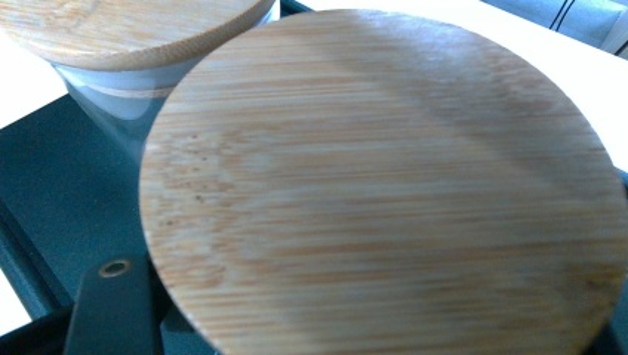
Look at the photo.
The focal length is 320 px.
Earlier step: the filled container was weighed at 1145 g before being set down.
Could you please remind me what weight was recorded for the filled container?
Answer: 1145 g
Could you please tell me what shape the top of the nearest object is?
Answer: Round
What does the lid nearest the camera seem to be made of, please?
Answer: It seems to be made of bamboo or a similar light wood.
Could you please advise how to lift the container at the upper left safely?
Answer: Grip its sides, not the lid
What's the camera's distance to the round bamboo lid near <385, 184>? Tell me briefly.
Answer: Roughly 2.6 inches from the viewpoint.
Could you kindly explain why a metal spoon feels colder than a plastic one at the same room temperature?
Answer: Metal conducts heat away from your hand faster than plastic does.
